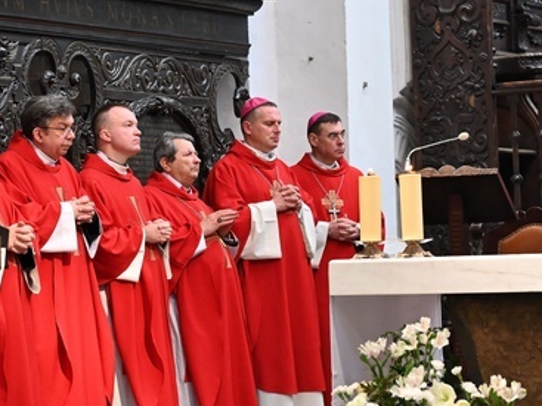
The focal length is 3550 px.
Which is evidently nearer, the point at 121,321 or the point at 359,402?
the point at 359,402

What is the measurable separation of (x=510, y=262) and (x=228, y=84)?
1032 cm

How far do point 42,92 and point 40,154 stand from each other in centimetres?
161

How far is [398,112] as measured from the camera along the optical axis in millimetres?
27929

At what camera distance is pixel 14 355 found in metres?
18.1

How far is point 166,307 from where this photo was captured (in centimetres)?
2031

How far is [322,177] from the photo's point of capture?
916 inches

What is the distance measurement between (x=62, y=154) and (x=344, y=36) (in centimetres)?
682

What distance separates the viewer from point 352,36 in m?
26.8

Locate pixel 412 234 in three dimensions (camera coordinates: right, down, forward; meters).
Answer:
(0.62, 0.14, 15.47)

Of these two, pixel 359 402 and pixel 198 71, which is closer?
pixel 359 402

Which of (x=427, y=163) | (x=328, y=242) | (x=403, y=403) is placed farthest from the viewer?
(x=427, y=163)

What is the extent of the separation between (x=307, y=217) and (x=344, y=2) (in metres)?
4.71

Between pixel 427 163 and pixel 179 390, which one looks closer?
pixel 179 390

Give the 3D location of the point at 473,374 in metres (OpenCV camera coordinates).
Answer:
(0.86, 0.73, 15.16)

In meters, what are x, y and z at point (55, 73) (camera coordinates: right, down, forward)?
(-1.28, -0.77, 21.07)

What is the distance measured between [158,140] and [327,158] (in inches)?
48.1

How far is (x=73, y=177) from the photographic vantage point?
19798mm

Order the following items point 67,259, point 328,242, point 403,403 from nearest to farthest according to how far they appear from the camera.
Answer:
1. point 403,403
2. point 67,259
3. point 328,242

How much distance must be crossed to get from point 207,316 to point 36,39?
6.30 ft

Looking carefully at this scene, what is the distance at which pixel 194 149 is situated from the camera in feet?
70.6

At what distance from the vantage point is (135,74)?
22.3 meters

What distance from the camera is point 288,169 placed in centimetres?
2300
